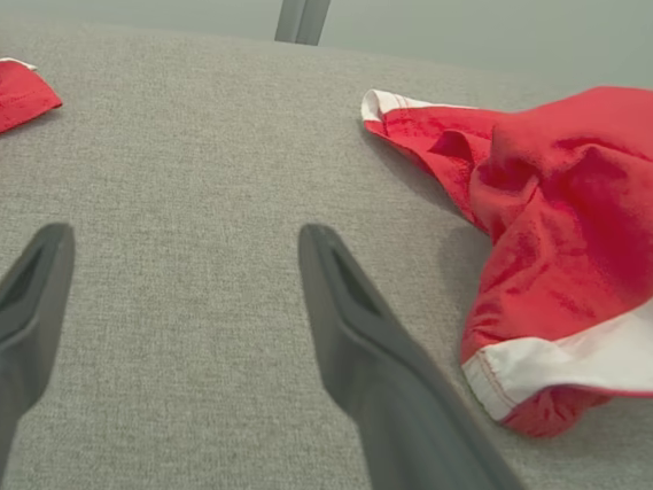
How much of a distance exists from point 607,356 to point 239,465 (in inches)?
5.15

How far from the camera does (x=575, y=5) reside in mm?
903

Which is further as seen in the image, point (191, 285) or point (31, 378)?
point (191, 285)

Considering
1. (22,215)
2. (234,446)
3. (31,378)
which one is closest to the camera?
(31,378)

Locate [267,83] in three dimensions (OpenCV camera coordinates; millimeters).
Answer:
(-40, -115, 393)

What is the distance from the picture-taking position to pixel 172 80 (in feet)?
1.182

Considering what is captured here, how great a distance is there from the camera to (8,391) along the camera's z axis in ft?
0.225

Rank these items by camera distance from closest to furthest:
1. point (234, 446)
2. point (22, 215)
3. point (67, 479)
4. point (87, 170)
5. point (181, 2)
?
1. point (67, 479)
2. point (234, 446)
3. point (22, 215)
4. point (87, 170)
5. point (181, 2)

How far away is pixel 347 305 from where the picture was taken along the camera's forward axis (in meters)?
0.087

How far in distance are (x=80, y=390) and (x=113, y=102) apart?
0.646 feet

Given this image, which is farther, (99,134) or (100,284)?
(99,134)

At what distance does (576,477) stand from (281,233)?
0.475 ft

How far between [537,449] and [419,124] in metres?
0.187

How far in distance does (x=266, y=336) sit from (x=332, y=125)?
0.177 metres

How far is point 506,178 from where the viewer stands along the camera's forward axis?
0.850 ft

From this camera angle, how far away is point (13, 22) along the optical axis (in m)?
0.386

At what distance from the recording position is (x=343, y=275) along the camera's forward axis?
9.4 centimetres

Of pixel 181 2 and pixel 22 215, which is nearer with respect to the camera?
pixel 22 215

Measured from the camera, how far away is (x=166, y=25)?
748 millimetres

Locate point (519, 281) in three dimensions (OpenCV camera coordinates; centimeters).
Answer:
(6.9, 1.3, 23.4)

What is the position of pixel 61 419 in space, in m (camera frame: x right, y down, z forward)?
(-0.088, 0.060, 0.178)

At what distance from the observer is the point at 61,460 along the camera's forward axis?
6.68 inches

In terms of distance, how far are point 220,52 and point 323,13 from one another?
17.14 inches
